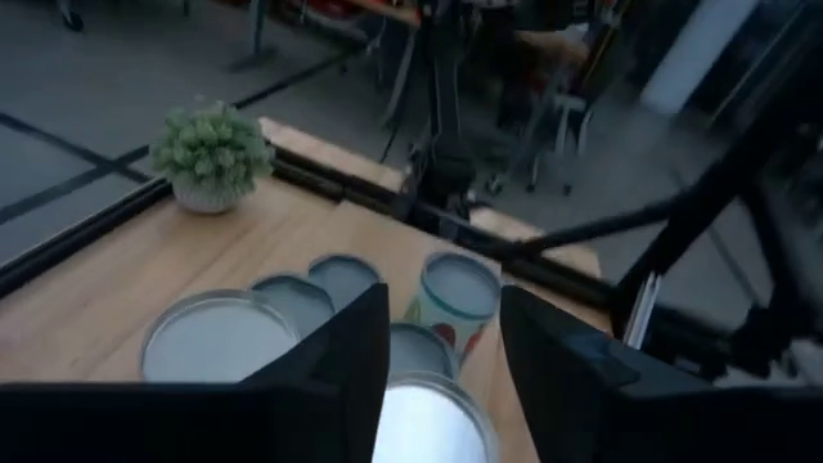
Q: the small blue-grey-topped can near (453, 306), width
Use mm.
A: 55 millimetres
Q: How far into the scene is the small blue-grey-topped can near (453, 306), counting from the camera (mm)?
A: 287 millimetres
